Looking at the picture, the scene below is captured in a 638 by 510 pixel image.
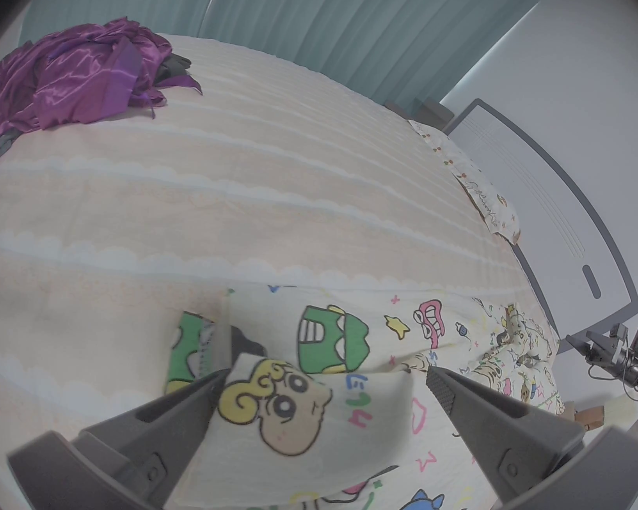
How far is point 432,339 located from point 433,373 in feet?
0.288

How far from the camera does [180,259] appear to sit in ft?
0.351

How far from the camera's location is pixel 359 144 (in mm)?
347

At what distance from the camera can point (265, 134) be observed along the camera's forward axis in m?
0.223

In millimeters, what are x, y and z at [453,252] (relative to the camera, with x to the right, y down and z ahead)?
(211, -7, 281)

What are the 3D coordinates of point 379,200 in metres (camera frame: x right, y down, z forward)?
(0.076, -0.070, 0.248)

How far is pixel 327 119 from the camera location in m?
0.356

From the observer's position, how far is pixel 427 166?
0.547 metres

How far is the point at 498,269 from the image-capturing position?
1.286ft

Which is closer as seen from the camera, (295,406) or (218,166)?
(295,406)

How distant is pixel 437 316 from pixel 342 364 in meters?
0.128

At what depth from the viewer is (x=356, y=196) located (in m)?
0.228

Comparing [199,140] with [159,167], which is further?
[199,140]

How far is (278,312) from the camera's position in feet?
0.340

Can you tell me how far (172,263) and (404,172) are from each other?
41.3 cm

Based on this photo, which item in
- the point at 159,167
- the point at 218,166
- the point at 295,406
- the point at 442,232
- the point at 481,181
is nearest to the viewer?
the point at 295,406

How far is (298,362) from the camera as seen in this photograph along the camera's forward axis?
9.2 cm

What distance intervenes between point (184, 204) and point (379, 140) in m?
0.458

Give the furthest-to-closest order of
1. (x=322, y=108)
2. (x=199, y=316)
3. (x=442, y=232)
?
(x=322, y=108) > (x=442, y=232) > (x=199, y=316)

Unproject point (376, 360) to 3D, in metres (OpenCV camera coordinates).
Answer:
(0.036, 0.065, 0.113)

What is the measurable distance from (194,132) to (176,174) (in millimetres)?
74

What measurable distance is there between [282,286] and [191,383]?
0.220 feet

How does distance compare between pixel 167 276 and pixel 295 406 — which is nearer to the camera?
pixel 295 406
